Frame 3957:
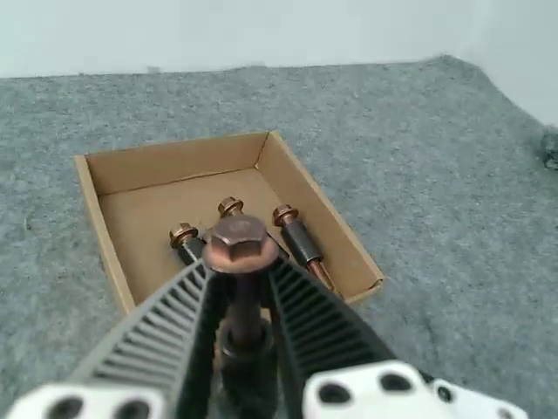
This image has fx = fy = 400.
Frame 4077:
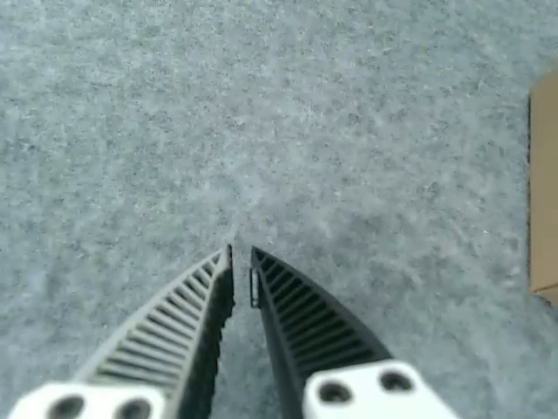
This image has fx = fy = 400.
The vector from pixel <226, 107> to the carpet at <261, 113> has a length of 0.02 m.
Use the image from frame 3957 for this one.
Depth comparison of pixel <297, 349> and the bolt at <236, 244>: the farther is the bolt at <236, 244>.
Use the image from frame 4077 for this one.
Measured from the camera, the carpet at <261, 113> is 0.21 m away.
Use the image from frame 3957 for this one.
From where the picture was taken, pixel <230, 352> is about 0.14 m away.
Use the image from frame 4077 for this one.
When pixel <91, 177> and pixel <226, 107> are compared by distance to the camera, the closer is pixel <91, 177>.
